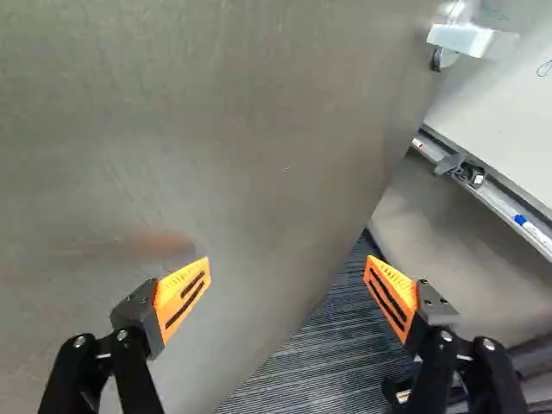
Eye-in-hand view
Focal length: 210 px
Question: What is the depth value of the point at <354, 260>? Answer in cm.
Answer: It's about 122.8 centimetres away.

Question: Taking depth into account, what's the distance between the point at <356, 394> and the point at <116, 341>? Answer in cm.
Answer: That's roughly 101.4 centimetres.

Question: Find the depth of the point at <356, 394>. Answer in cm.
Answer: The point at <356, 394> sits about 79.1 centimetres away.

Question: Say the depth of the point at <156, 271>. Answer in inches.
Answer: The point at <156, 271> sits about 7.0 inches away.

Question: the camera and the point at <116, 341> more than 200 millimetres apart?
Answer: No

